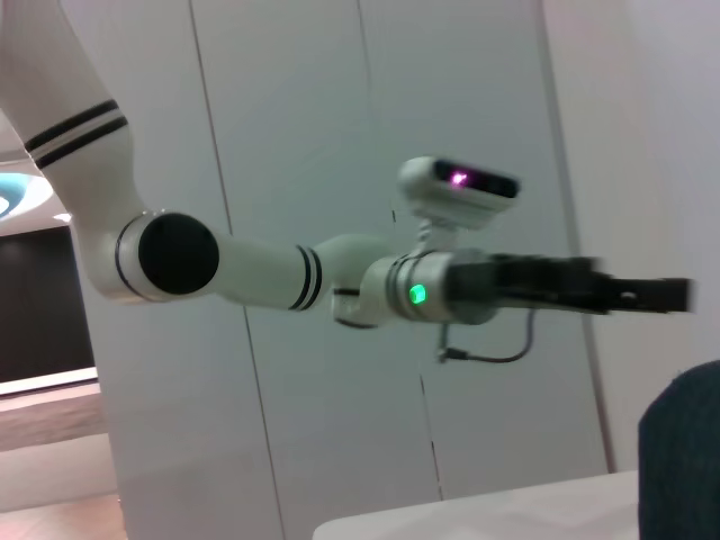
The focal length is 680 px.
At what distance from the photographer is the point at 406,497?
5.272ft

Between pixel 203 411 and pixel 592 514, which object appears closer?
pixel 592 514

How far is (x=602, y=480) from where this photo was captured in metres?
0.771

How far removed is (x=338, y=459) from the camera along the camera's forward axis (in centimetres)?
161.7

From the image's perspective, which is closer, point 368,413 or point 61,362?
point 368,413

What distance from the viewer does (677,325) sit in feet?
3.460

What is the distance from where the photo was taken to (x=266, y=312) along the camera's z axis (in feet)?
5.298

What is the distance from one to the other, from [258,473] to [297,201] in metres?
0.652

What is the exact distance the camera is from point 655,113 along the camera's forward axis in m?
0.994

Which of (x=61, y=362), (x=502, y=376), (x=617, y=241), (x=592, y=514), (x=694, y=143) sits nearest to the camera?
(x=592, y=514)

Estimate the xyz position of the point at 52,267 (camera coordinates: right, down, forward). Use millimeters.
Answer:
(-1716, -31, 3740)

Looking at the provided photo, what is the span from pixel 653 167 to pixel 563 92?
421mm

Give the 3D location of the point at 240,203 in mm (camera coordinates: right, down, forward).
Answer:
(-302, -165, 1610)

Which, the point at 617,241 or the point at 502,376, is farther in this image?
the point at 502,376

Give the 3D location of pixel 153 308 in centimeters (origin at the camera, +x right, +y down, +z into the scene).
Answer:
(-51.3, 8.6, 163.7)

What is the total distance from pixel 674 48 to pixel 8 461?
12.636 ft

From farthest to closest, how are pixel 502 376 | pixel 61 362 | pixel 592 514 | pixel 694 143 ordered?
1. pixel 61 362
2. pixel 502 376
3. pixel 694 143
4. pixel 592 514

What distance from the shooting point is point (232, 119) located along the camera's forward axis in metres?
1.604

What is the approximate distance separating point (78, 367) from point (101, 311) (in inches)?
95.55

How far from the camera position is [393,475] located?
1.607m

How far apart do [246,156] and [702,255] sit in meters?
1.028

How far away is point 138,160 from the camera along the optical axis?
162.1 cm

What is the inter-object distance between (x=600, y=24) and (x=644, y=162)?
257mm
